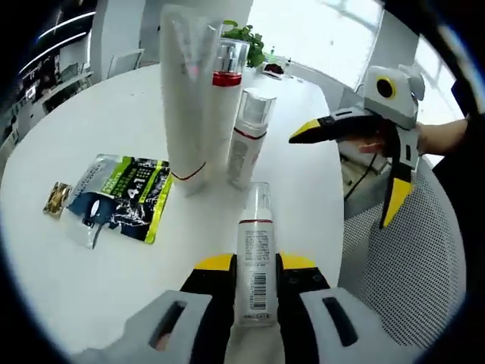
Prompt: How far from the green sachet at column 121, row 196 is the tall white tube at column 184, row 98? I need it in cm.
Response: approx. 14.5 centimeters

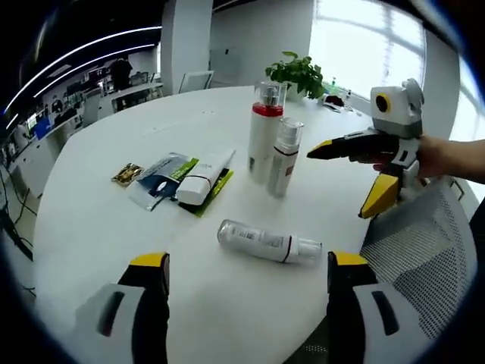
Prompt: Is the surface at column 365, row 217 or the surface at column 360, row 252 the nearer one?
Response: the surface at column 365, row 217

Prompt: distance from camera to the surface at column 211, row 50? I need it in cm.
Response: approx. 269.9 centimeters

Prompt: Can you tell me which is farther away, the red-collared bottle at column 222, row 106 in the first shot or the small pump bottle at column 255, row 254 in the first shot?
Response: the red-collared bottle

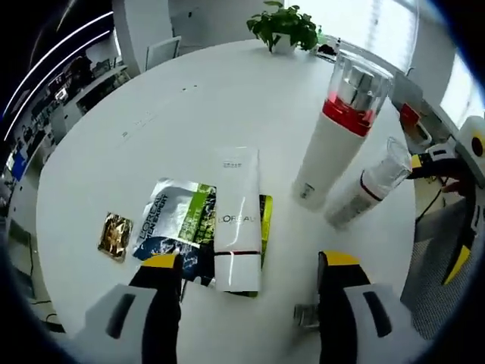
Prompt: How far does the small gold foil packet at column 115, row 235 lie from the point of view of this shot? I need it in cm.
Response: approx. 16.0 centimeters

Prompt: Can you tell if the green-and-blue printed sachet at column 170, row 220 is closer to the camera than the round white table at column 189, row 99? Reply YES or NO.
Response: YES

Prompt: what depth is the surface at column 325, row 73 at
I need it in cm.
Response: approx. 49.3 centimeters

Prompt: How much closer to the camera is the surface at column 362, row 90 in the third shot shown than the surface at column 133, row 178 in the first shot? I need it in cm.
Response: 10.9 centimeters

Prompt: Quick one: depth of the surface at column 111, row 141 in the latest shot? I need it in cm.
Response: approx. 27.3 centimeters

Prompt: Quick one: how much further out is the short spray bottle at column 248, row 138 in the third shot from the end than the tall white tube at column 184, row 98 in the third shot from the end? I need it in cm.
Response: approx. 4.8 centimeters

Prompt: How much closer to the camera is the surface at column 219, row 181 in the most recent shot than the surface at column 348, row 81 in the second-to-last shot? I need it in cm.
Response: 139.3 centimeters

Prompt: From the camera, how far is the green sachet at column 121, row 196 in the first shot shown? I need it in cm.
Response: approx. 15.5 centimeters

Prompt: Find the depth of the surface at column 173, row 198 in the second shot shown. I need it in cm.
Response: approx. 23.7 centimeters

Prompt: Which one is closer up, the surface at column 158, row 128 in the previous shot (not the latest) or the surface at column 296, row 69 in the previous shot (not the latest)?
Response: the surface at column 158, row 128 in the previous shot (not the latest)

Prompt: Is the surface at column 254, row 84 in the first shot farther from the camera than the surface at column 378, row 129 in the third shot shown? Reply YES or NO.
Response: YES

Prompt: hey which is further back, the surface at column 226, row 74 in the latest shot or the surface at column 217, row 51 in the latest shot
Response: the surface at column 217, row 51 in the latest shot

